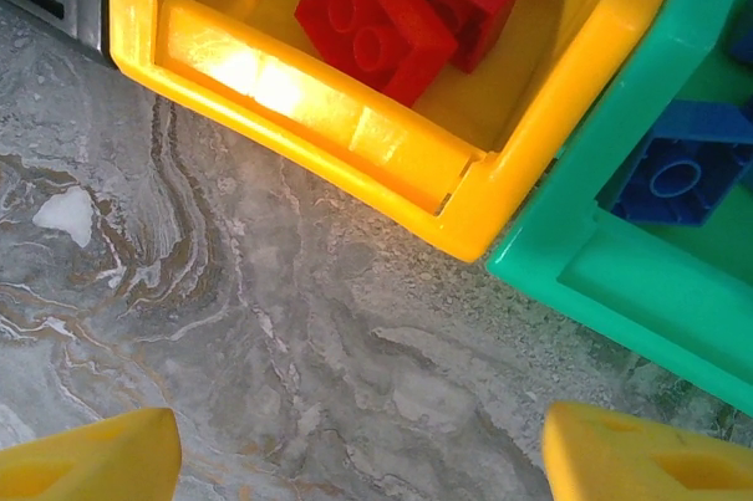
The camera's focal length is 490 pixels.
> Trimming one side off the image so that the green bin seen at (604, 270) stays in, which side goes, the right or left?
Left
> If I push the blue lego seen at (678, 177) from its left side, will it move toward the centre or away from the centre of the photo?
Away from the centre
